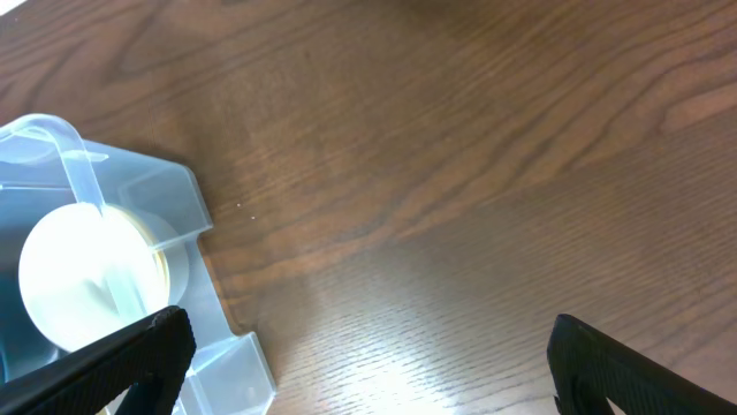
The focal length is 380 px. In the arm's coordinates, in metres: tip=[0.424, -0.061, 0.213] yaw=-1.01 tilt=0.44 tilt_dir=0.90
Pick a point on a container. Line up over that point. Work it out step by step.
Container: at (37, 190)
Where the gripper would land: (407, 243)
Offset right in the picture ≈ -0.357 m
Offset up in the picture ≈ 0.042 m
Picture right, in the arm's axes = (cos(yaw), sin(yaw)) = (cos(-1.01), sin(-1.01)) = (0.532, -0.847)
Picture up, in the arm's axes = (-sin(yaw), cos(yaw)) = (0.847, 0.532)
Move = offset right × picture right + offset up × picture up = -0.357 × (0.532, -0.847) + 0.042 × (0.847, 0.532) = (-0.154, 0.325) m
New position = tip + move = (0.424, -0.061) + (-0.154, 0.325) = (0.270, 0.264) m
Length of the move = √((-0.154)² + 0.325²) = 0.360 m
Lined up before the move (within 0.02 m)? 0.360 ≥ 0.02, so no
